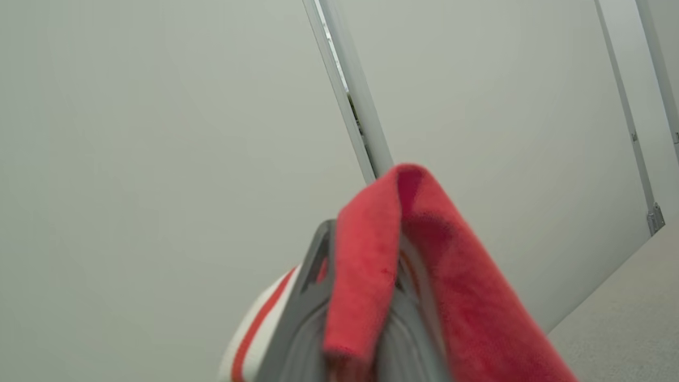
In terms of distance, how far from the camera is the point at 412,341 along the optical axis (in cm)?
6.5

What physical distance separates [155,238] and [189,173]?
10.5cm

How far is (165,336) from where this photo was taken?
0.563 meters

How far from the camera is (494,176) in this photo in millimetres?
937

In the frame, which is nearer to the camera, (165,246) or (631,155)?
(165,246)

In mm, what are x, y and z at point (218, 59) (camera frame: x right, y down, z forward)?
(-189, -207, 639)

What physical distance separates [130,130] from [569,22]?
121.7cm

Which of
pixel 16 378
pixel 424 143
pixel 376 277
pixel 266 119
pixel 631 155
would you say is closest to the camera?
pixel 376 277

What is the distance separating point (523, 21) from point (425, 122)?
480 millimetres

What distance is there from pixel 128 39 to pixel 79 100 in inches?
4.44

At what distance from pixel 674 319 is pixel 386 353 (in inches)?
25.93

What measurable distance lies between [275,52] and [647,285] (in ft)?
2.432

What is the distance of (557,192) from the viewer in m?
1.066

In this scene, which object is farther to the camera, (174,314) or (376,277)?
(174,314)

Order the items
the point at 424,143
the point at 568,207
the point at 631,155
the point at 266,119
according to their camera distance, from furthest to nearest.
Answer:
the point at 631,155
the point at 568,207
the point at 424,143
the point at 266,119

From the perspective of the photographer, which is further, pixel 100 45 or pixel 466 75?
pixel 466 75

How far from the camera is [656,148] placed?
119.6cm

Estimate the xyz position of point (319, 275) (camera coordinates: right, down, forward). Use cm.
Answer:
(-0.4, 1.8, 8.6)

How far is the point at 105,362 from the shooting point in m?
0.523

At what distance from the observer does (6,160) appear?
49.6 cm

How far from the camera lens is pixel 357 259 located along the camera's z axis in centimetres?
8.0

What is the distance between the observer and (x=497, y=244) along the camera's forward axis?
3.035ft

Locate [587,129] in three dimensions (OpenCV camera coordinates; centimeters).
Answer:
(76.1, -18.9, 116.7)
